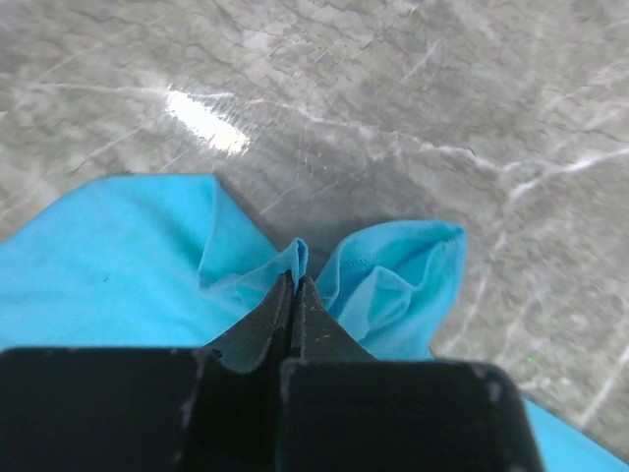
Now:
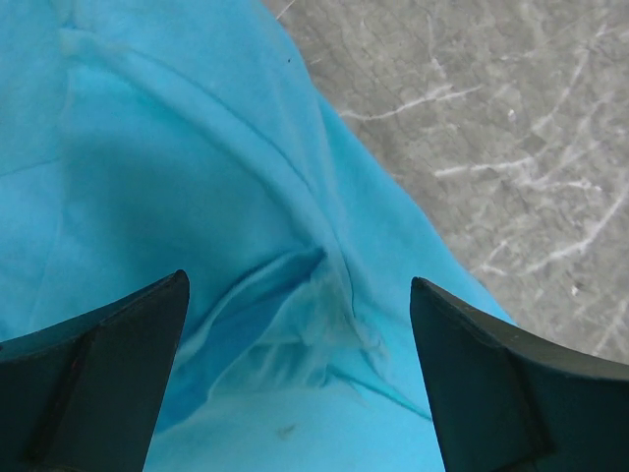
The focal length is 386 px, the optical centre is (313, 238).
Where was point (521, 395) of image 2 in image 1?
on the gripper
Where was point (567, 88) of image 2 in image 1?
[473, 306]
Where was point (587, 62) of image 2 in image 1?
[492, 274]
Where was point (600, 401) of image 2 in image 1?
on the gripper
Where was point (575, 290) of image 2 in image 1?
out of view
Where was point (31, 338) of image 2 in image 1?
on the gripper
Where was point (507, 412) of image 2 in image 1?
on the gripper
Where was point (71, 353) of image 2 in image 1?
on the gripper
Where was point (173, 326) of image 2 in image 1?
on the gripper
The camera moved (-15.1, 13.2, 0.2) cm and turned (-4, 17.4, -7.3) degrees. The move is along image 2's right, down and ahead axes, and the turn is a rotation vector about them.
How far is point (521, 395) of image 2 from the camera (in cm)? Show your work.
Same point in image 1: it moves with the camera, so can't triangulate
Depth by eye: about 6.9 cm
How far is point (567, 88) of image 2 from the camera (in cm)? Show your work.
Same point in image 1: (473, 306)
Lens distortion: small
Without the rotation = (473, 306) rotated by (4, -17.4, 7.3) degrees = (340, 286)
Parallax in x = 340 - 567 = -227 px
Pixels from centre = 340 - 313 = 27 px
Depth = (focal length * move right - pixels from centre * move ahead) / parallax = (386 * (-15.1) - 27 * 0.2) / (-227) = (-5828.6 - 5.4) / (-227) = -5834 / (-227) = 25.7 cm
